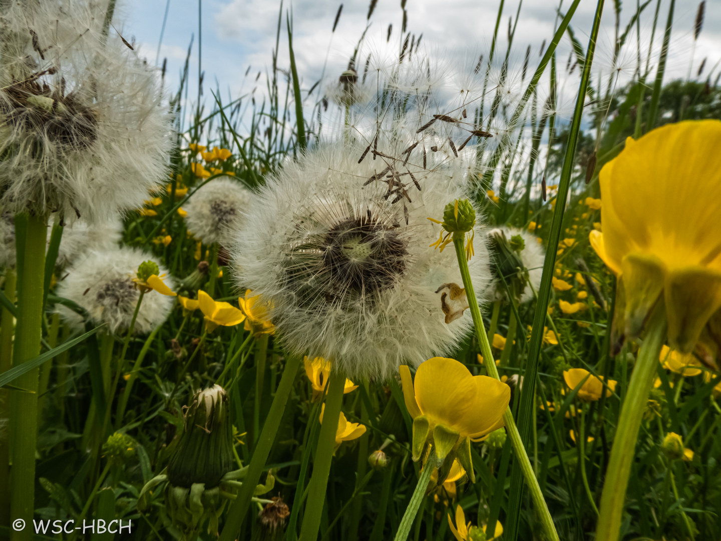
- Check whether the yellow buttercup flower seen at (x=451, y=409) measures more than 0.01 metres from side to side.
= Yes
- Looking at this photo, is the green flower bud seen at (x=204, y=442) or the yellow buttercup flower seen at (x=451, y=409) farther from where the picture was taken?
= green flower bud
